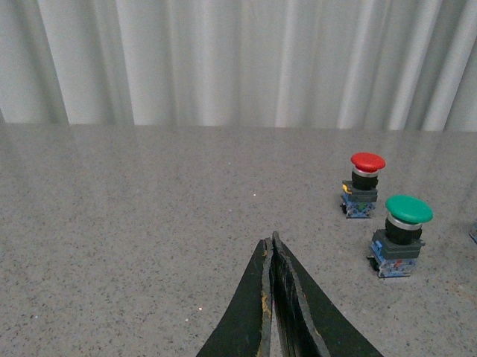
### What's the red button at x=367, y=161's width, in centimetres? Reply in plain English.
From the image, the width of the red button at x=367, y=161 is estimated at 3.6 centimetres.

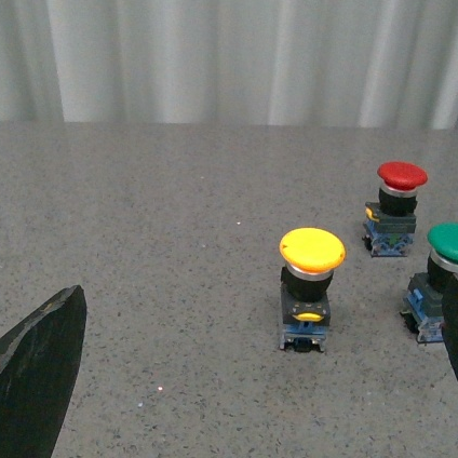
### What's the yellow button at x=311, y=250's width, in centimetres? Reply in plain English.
From the image, the width of the yellow button at x=311, y=250 is estimated at 3.8 centimetres.

